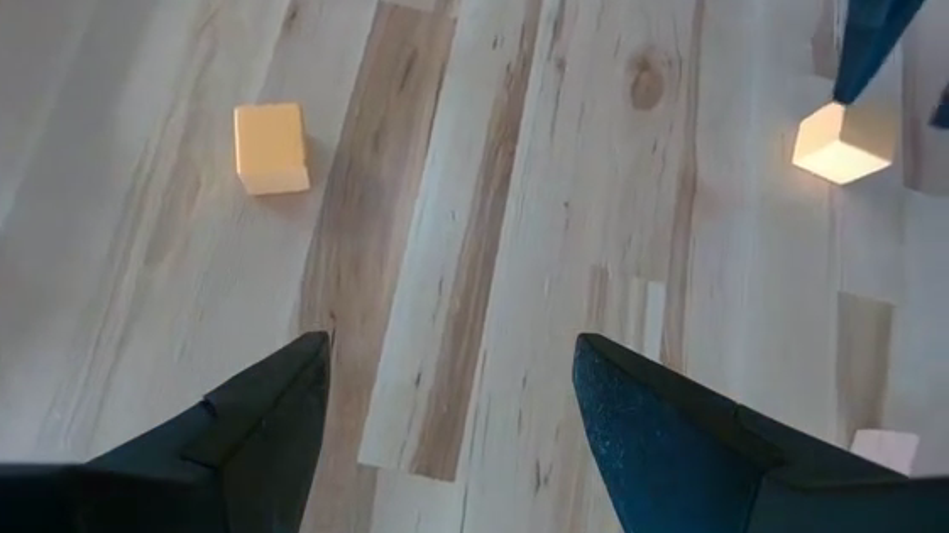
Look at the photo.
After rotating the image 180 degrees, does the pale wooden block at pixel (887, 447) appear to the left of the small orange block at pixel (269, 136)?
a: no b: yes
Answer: b
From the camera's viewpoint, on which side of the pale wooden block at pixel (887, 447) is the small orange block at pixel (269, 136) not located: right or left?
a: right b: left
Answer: a
